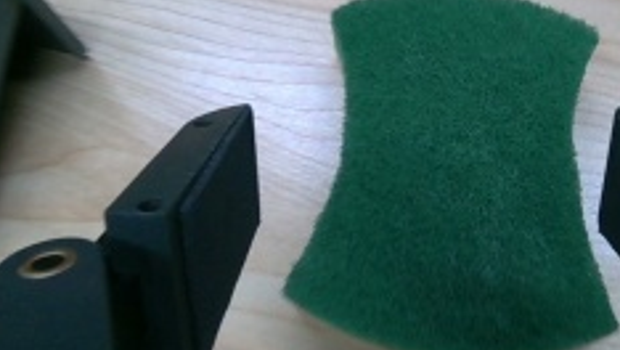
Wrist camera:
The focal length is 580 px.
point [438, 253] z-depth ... 13.5 centimetres
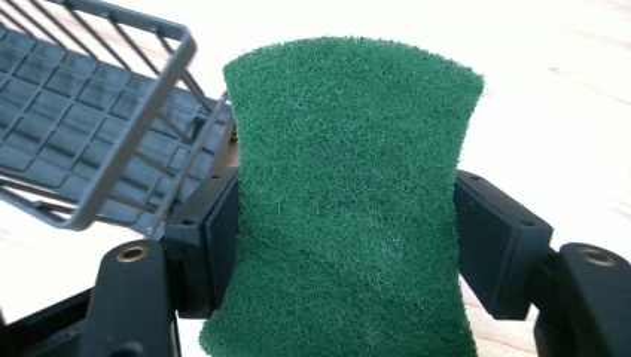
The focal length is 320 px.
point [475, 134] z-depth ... 21.5 centimetres
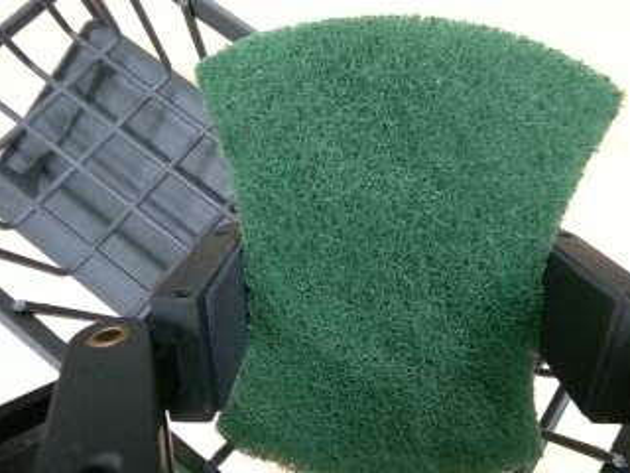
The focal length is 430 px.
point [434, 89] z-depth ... 6.4 centimetres
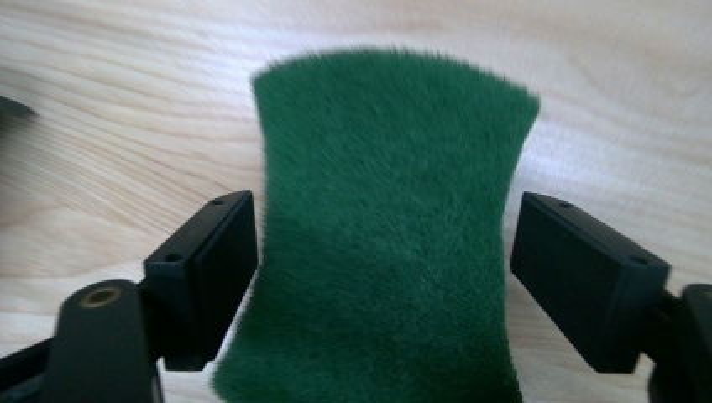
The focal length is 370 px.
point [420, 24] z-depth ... 12.3 centimetres
